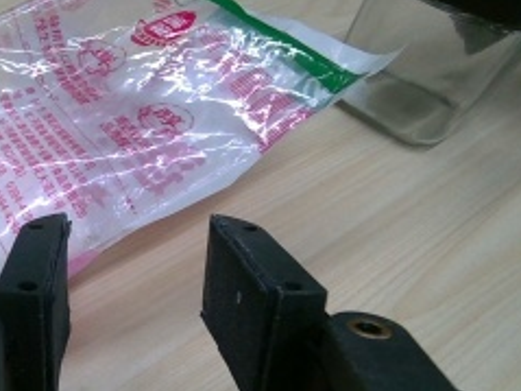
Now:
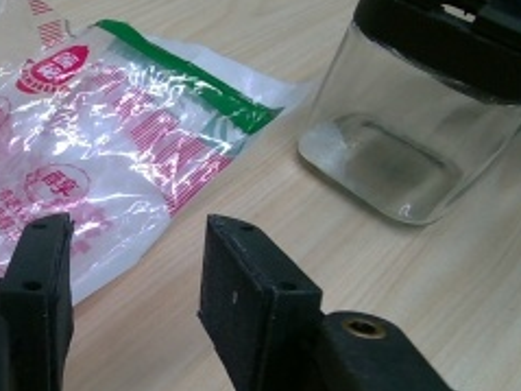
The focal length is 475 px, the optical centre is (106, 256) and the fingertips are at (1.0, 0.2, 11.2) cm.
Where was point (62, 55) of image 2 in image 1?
[171, 18]
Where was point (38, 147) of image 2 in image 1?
[149, 89]
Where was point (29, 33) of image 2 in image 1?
out of view
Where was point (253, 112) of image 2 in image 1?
[340, 76]
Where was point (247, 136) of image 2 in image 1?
[332, 95]
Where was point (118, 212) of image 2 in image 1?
[217, 146]
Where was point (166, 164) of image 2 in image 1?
[259, 113]
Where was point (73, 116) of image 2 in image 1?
[179, 67]
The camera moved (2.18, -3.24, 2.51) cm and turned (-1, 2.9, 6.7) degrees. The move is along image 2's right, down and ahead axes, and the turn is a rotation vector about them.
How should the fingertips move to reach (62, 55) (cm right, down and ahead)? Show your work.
In image 1: (171, 18)
Lens distortion: small
With the camera's turn undone = (171, 18) rotated by (1, -2.9, -6.7) degrees = (118, 4)
Parallax in x = 118 - 62 = 56 px
Pixels from centre = 118 - 106 = 12 px
Depth = (focal length · move right - pixels from centre · move ahead) / parallax = (475 · 2.18 - 12 · 2.51) / 56 = (1035.5 - 30.12) / 56 = 1005.38 / 56 = 18.0 cm
Right of the camera = (x - centre x) · depth / focal length = (62 - 106) · 18.0 / 475 = -1.7 cm
Down from the camera = (y - centre y) · depth / focal length = (55 - 256) · 18.0 / 475 = -7.6 cm
From the fingertips = (right, down, depth) - fingertips = (-1.7, -7.6, 18.0) - (1.0, 0.2, 11.2) = (-2.7, -7.8, 6.8) cm
Between the fingers? no
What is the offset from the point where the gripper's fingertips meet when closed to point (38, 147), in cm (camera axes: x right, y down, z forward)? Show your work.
In image 1: (149, 89)
Lens distortion: small
With the camera's turn undone = (149, 89) rotated by (1, -2.9, -6.7) degrees = (105, 78)
Parallax in y = 78 - 147 = -69 px
Pixels from centre = 78 - 256 = -178 px
Depth = (focal length · move down - pixels from centre · move ahead) / parallax = (475 · (-3.24) - (-178) · 2.51) / (-69) = (-1539 - (-446.78)) / (-69) = -1092.22 / (-69) = 15.8 cm
Right of the camera = (x - centre x) · depth / focal length = (38 - 106) · 15.8 / 475 = -2.3 cm
Down from the camera = (y - centre y) · depth / focal length = (147 - 256) · 15.8 / 475 = -3.6 cm
From the fingertips = (right, down, depth) - fingertips = (-2.3, -3.6, 15.8) - (1.0, 0.2, 11.2) = (-3.3, -3.8, 4.6) cm
Between the fingers? no
